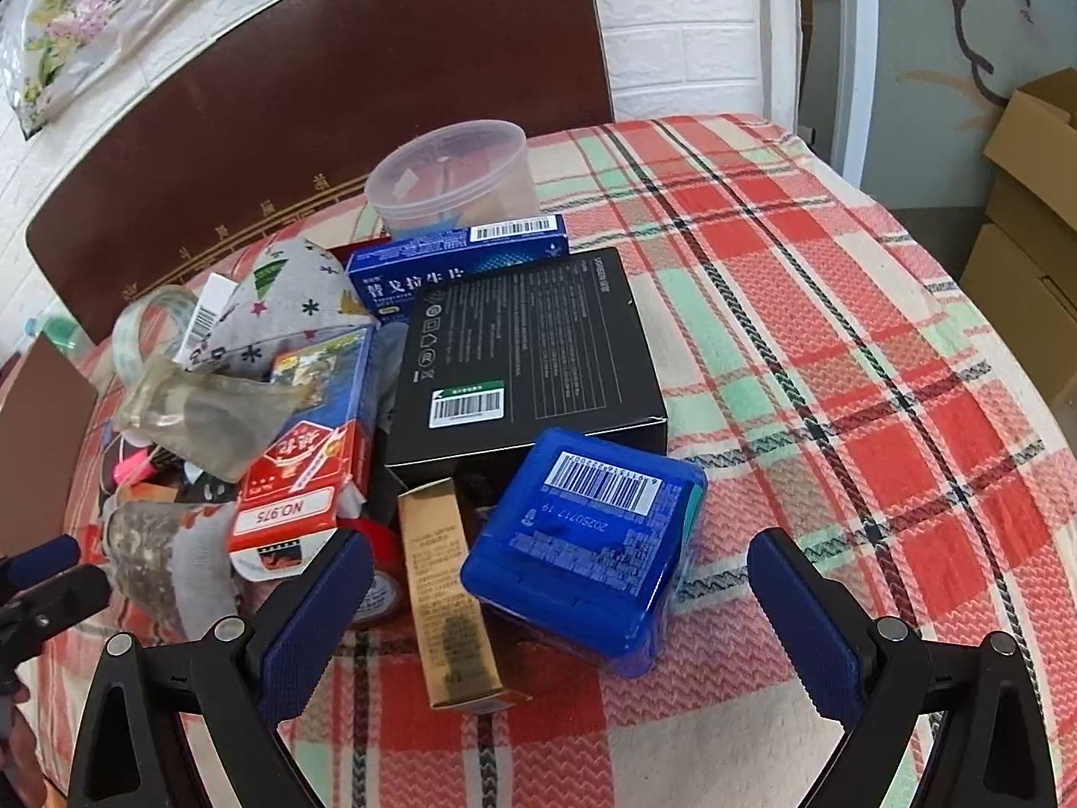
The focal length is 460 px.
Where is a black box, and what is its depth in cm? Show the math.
Position in the image: (509, 355)
Endpoints: (393, 415), (646, 344)
Apparent size = √((646 - 393)² + (415 - 344)²) = 263 px
Physical size ≈ 9.9 cm
Distance = focal length · physical size / apparent size = 460 · 9.9 / 263 = 17.3 cm
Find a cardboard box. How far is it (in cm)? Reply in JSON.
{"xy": [463, 678], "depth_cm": 11.2}
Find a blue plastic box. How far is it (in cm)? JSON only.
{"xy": [584, 550], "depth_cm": 11.1}
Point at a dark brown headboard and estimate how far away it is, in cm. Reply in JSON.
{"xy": [273, 126], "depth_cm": 33.8}
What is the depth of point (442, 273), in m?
0.21
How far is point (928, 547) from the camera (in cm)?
12.5
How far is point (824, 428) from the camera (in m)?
0.17
